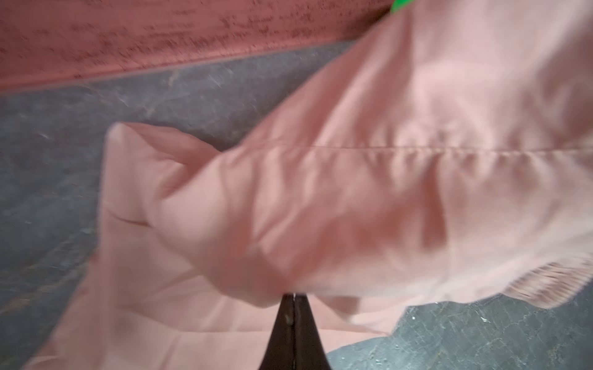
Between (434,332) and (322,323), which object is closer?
(322,323)

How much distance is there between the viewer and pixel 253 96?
37.6 centimetres

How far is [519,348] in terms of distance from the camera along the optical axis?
10.09 inches

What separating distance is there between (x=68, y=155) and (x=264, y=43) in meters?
0.382

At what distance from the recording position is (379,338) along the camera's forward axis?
24.2 cm

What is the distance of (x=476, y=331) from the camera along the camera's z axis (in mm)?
258

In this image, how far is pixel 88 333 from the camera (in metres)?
0.203

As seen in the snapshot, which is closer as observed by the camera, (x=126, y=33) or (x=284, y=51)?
(x=126, y=33)

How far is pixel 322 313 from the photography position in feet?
0.763

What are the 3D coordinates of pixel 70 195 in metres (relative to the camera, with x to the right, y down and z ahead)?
(-0.289, 0.015, 0.269)

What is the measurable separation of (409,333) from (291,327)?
0.837 ft

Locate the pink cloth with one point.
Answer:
[353,160]

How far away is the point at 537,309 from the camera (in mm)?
278

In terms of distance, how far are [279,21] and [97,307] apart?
50.0cm

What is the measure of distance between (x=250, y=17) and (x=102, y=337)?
482 mm

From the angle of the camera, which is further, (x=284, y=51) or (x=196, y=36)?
(x=284, y=51)

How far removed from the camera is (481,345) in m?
0.253

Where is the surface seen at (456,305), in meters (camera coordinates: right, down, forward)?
(0.209, 0.148, 0.269)
